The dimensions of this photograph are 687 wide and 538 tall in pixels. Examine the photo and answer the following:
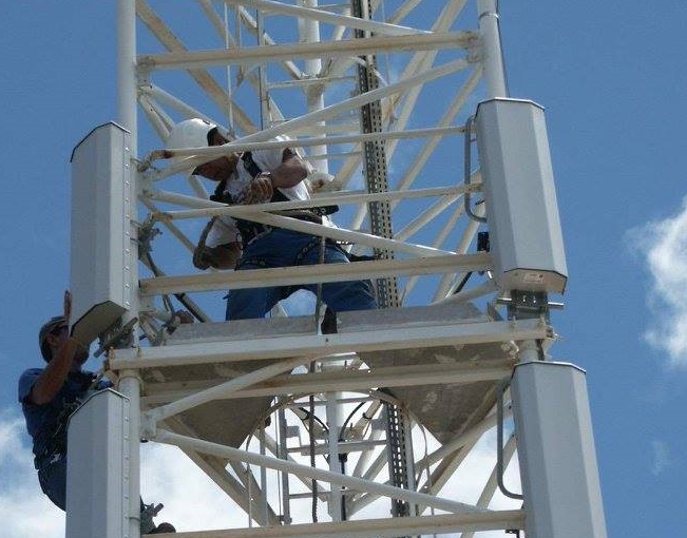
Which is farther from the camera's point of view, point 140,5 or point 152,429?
point 140,5

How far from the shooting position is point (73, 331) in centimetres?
1746

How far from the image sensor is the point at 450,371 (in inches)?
712

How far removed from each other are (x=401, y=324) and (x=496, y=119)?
6.33 ft

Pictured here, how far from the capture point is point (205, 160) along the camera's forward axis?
757 inches

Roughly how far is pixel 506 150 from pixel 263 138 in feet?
8.14

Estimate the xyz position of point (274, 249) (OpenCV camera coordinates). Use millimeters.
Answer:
(-631, -180, 19591)

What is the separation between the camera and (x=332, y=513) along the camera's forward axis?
18.7 metres

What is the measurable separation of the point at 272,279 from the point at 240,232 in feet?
8.17

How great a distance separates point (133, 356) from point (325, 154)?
20.5 feet

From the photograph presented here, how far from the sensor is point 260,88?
2176 cm

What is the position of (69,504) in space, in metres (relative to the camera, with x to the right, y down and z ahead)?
(-2.13, 1.83, 16.52)

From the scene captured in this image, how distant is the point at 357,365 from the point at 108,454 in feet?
15.3

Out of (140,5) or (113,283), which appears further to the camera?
(140,5)

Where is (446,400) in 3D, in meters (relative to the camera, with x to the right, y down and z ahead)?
(0.91, 1.16, 18.75)

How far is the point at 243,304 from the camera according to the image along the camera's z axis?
64.4 ft

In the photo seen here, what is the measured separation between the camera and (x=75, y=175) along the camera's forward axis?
59.4 ft

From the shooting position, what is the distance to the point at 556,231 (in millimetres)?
17557

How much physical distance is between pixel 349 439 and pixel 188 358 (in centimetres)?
453

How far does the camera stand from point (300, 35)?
978 inches
